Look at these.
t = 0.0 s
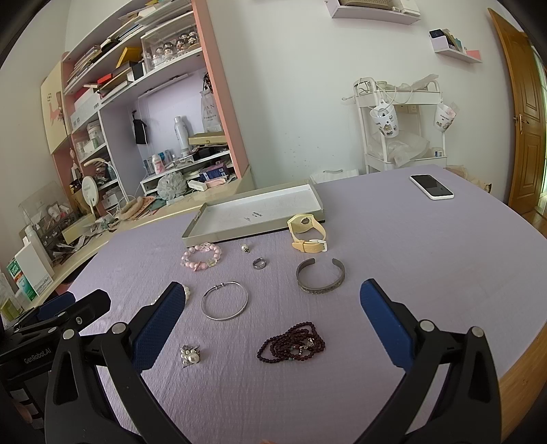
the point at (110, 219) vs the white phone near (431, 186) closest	the white phone near (431, 186)
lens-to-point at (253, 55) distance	77 cm
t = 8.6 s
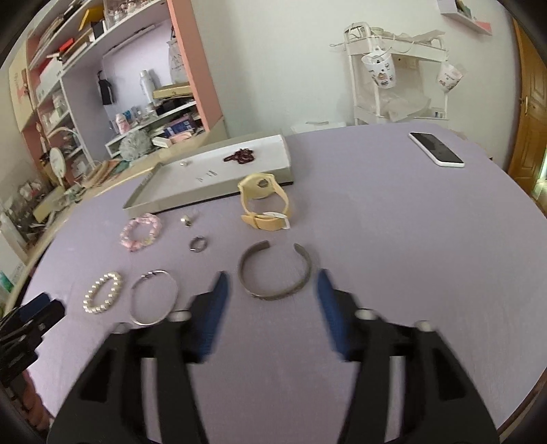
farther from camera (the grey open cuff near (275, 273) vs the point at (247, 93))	the point at (247, 93)
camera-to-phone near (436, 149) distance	30 cm
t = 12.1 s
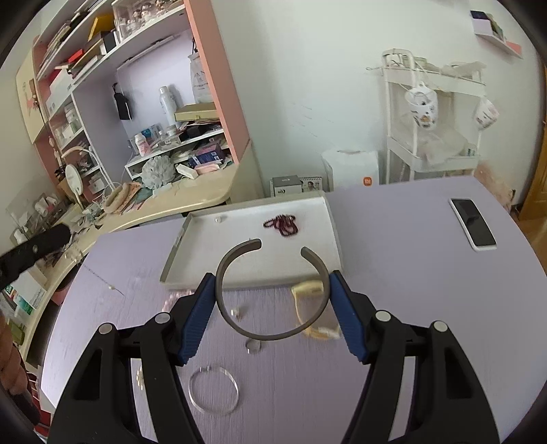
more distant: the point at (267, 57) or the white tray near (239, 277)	the point at (267, 57)
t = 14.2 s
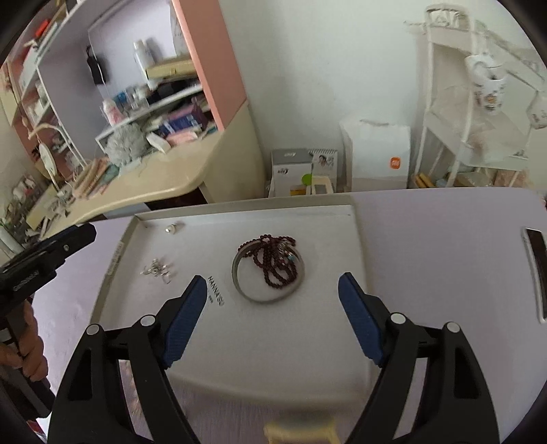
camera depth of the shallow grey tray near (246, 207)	24 cm
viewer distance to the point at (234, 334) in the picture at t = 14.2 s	16 cm
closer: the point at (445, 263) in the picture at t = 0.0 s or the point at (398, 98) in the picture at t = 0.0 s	the point at (445, 263) in the picture at t = 0.0 s
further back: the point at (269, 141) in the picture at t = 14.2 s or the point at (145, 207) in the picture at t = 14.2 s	the point at (269, 141) in the picture at t = 14.2 s
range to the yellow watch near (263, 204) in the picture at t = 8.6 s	27 cm
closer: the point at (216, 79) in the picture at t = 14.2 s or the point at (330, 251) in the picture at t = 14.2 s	the point at (330, 251) in the picture at t = 14.2 s
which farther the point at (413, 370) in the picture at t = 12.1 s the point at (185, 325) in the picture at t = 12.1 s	the point at (413, 370) in the picture at t = 12.1 s
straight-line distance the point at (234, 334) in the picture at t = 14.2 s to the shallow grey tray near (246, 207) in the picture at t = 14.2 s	14 cm
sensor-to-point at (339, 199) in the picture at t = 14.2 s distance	21 cm
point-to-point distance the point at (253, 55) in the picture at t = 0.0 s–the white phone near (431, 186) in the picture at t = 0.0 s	93 cm
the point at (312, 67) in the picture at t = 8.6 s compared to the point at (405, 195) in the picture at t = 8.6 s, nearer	the point at (405, 195) in the picture at t = 8.6 s
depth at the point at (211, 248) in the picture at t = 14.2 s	23 cm
